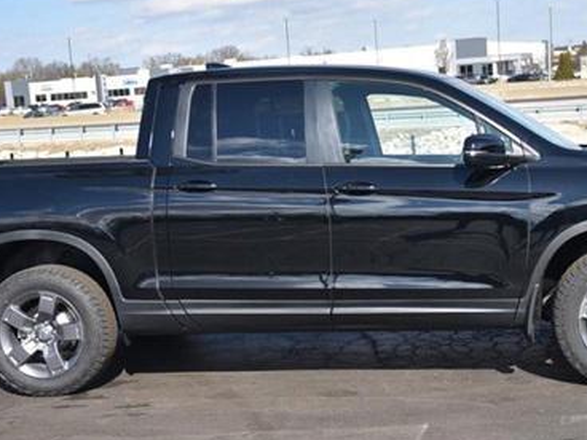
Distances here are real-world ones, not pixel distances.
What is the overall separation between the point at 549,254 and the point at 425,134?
105cm

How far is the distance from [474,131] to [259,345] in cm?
245

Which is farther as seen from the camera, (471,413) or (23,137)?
(23,137)

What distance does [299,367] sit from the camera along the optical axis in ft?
20.4

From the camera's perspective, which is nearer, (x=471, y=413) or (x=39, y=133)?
(x=471, y=413)

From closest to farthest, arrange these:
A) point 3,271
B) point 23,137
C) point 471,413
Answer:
point 471,413 < point 3,271 < point 23,137

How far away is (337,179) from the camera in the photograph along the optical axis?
5.41 metres

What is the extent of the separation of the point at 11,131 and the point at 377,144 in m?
45.3

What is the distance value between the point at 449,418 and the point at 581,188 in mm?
1531

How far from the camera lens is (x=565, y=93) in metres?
60.4

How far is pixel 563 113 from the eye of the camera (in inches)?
1350

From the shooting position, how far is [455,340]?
262 inches

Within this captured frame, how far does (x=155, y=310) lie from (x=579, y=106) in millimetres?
32805

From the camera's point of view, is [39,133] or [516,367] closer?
[516,367]

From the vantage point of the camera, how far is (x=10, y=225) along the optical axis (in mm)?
5703

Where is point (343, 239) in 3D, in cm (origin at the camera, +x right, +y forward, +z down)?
(30, 542, 12)

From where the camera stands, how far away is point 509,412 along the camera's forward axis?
5.08 metres

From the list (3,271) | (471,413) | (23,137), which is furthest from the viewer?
(23,137)

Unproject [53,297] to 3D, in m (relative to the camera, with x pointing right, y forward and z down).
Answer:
(-1.49, 5.75, 0.48)

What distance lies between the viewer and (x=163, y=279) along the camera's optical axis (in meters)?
5.63

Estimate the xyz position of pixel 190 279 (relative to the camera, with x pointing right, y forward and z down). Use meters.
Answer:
(-0.63, 5.61, 0.37)

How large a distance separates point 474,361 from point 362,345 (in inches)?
35.5

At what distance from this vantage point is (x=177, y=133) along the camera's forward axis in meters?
5.66
